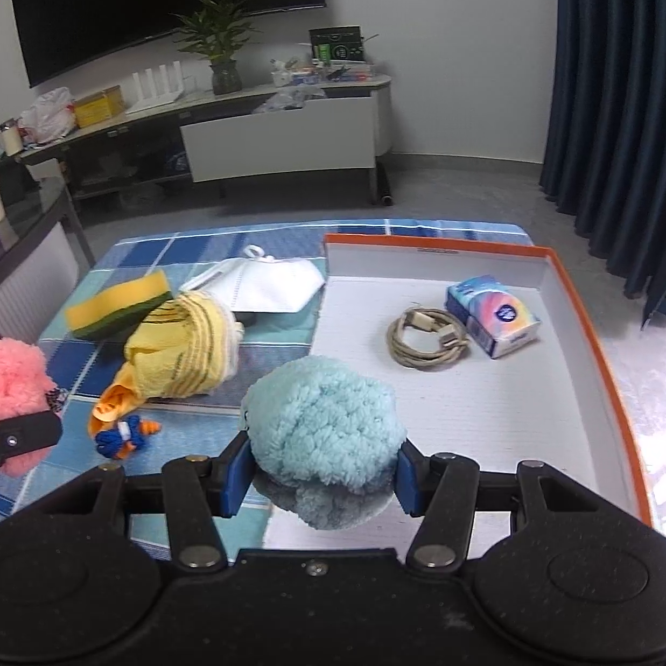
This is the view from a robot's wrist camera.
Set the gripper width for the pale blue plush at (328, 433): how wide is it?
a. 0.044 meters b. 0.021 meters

a.

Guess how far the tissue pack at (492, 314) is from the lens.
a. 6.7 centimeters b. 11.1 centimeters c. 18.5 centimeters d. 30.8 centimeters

d.

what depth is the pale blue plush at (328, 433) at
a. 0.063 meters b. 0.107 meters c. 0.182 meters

b.

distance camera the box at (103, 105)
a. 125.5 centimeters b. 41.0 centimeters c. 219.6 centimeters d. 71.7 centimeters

a.

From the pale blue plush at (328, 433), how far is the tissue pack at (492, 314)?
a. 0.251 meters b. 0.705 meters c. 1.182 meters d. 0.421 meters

a.

